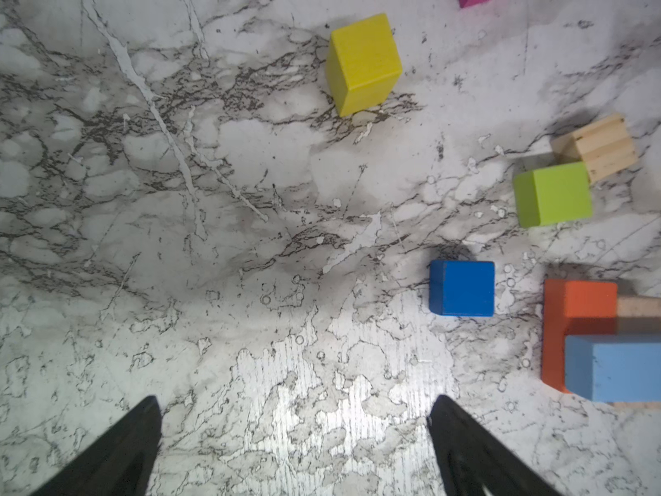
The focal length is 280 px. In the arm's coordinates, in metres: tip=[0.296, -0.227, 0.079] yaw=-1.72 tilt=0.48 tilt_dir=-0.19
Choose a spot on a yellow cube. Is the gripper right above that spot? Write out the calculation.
Yellow cube: at (362, 60)
Spot straight below the gripper: (287, 344)
Gap right in the image ≈ 0.038 m
Gap up in the image ≈ 0.143 m
Image right, in the arm's axes = (cos(yaw), sin(yaw)) = (cos(-1.72), sin(-1.72)) = (-0.149, -0.989)
Image up, in the arm's axes = (-sin(yaw), cos(yaw)) = (0.989, -0.149)
Move = gap right · image right + gap up · image up = 0.038 · (-0.149, -0.989) + 0.143 · (0.989, -0.149) = (0.136, -0.059) m
Goal = tip + move = (0.296, -0.227) + (0.136, -0.059) = (0.432, -0.286) m
Length of the move = √(0.136² + (-0.059)²) = 0.148 m
Lined up (within 0.02 m)? 0.148 ≥ 0.02, so no
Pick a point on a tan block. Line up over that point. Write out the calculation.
Tan block: at (600, 145)
Spot straight below the gripper: (287, 344)
Gap right in the image ≈ 0.177 m
Gap up in the image ≈ 0.108 m
Image right, in the arm's axes = (cos(yaw), sin(yaw)) = (cos(-1.72), sin(-1.72)) = (-0.149, -0.989)
Image up, in the arm's axes = (-sin(yaw), cos(yaw)) = (0.989, -0.149)
Move = gap right · image right + gap up · image up = 0.177 · (-0.149, -0.989) + 0.108 · (0.989, -0.149) = (0.080, -0.191) m
Goal = tip + move = (0.296, -0.227) + (0.080, -0.191) = (0.376, -0.418) m
Length of the move = √(0.080² + (-0.191)²) = 0.207 m
Lined up before the move (within 0.02 m)? 0.207 ≥ 0.02, so no
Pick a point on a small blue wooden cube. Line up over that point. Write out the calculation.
Small blue wooden cube: at (462, 281)
Spot straight below the gripper: (287, 344)
Gap right in the image ≈ 0.098 m
Gap up in the image ≈ 0.037 m
Image right, in the arm's axes = (cos(yaw), sin(yaw)) = (cos(-1.72), sin(-1.72)) = (-0.149, -0.989)
Image up, in the arm's axes = (-sin(yaw), cos(yaw)) = (0.989, -0.149)
Move = gap right · image right + gap up · image up = 0.098 · (-0.149, -0.989) + 0.037 · (0.989, -0.149) = (0.022, -0.102) m
Goal = tip + move = (0.296, -0.227) + (0.022, -0.102) = (0.318, -0.329) m
Length of the move = √(0.022² + (-0.102)²) = 0.104 m
Lined up before the move (within 0.02 m)? 0.104 ≥ 0.02, so no
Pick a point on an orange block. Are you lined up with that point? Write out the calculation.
Orange block: at (580, 304)
Spot straight below the gripper: (287, 344)
Gap right in the image ≈ 0.165 m
Gap up in the image ≈ 0.025 m
Image right, in the arm's axes = (cos(yaw), sin(yaw)) = (cos(-1.72), sin(-1.72)) = (-0.149, -0.989)
Image up, in the arm's axes = (-sin(yaw), cos(yaw)) = (0.989, -0.149)
Move = gap right · image right + gap up · image up = 0.165 · (-0.149, -0.989) + 0.025 · (0.989, -0.149) = (0.000, -0.167) m
Goal = tip + move = (0.296, -0.227) + (0.000, -0.167) = (0.296, -0.394) m
Length of the move = √(0.000² + (-0.167)²) = 0.167 m
Lined up (within 0.02 m)? 0.167 ≥ 0.02, so no
